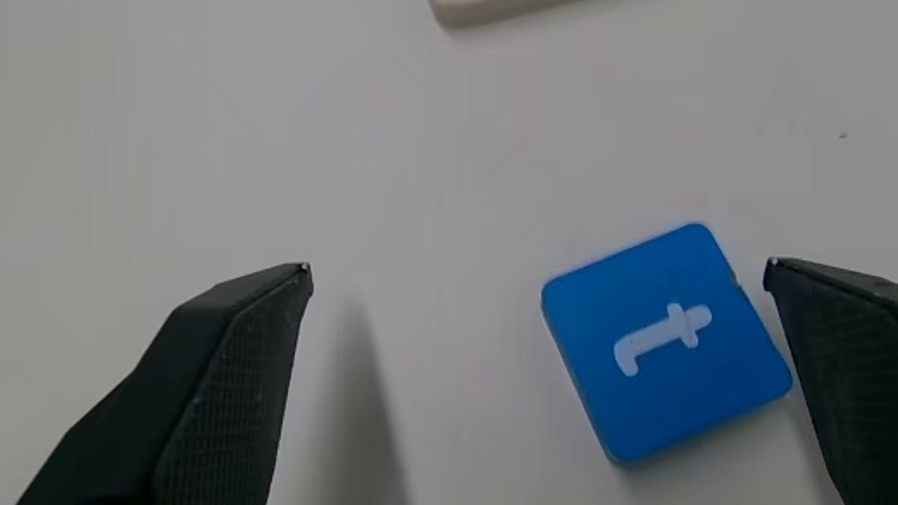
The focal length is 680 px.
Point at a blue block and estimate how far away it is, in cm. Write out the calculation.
Location: (671, 354)
Endpoints: (625, 251), (705, 430)
Apparent size = √((705 - 625)² + (430 - 251)²) = 196 px
Physical size ≈ 3.1 cm
Depth = focal length × physical size / apparent size = 680 × 3.1 / 196 = 10.8 cm
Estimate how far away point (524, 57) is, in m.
0.146
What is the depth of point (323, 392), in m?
0.120
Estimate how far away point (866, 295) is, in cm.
7.7
